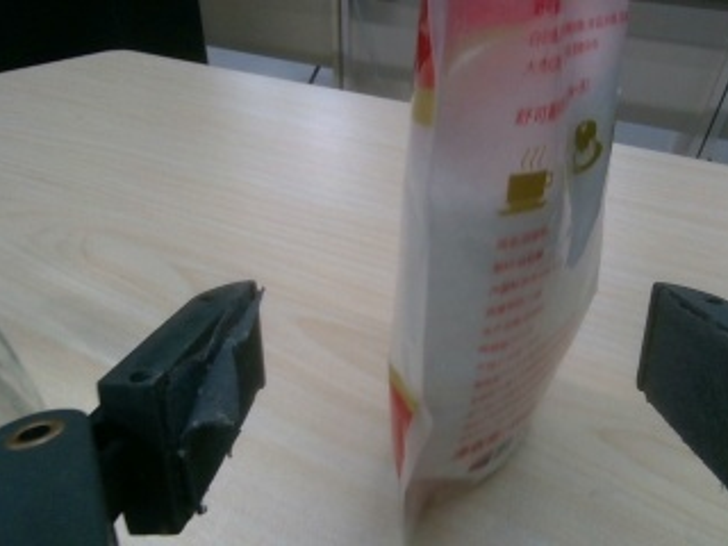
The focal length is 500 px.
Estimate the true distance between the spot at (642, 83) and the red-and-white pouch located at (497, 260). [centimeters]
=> 137.8
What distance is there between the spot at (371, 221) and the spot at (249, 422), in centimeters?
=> 16.7
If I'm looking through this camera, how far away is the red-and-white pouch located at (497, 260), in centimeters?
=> 11.1
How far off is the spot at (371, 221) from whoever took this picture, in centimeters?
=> 33.2
